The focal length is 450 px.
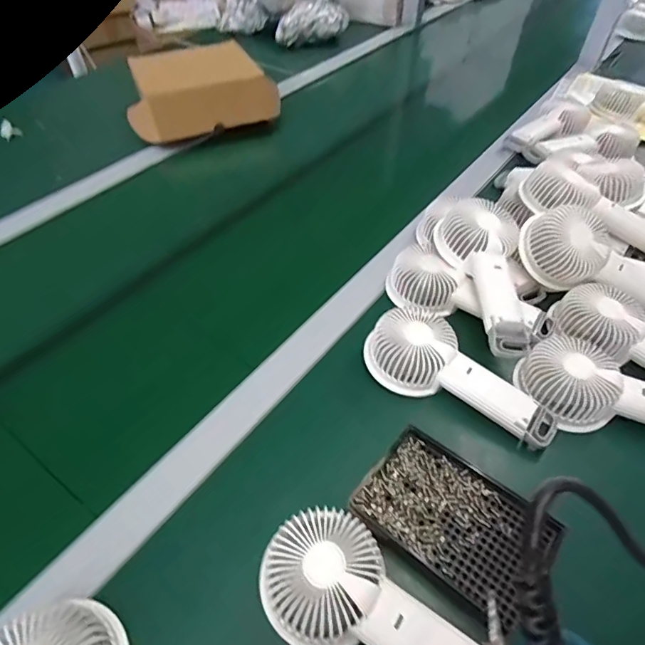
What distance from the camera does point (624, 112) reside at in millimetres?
787

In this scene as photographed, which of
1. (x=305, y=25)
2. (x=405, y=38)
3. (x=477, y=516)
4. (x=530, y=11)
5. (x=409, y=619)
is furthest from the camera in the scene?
(x=530, y=11)

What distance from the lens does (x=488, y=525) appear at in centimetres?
34.4

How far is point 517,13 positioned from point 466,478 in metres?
1.76

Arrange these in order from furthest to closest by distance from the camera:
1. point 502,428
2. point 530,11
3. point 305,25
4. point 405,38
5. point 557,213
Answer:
point 530,11, point 405,38, point 305,25, point 557,213, point 502,428

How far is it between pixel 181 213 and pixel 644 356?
68.7 centimetres

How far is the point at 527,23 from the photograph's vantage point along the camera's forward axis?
1608 mm

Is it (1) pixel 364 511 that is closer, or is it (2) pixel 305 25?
(1) pixel 364 511

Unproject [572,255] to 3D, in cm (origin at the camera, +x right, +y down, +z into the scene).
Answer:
(25.7, -6.9, 46.5)

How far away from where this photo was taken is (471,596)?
12.29 inches

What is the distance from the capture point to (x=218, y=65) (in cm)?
74.5

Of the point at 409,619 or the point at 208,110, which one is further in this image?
the point at 208,110

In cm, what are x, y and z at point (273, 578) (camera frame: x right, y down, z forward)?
(-3.3, 17.2, 30.3)

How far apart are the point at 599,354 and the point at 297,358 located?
1.097 feet

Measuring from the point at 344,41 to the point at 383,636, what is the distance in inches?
46.69

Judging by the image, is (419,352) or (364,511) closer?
(364,511)

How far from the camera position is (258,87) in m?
0.74

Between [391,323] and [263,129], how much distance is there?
0.51 meters

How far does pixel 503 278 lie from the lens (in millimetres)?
460

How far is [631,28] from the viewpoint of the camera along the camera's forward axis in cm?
103.3

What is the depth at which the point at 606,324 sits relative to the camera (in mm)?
441

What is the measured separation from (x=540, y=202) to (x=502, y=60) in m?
1.52

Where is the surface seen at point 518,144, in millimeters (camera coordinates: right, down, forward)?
(305, -277, 702)
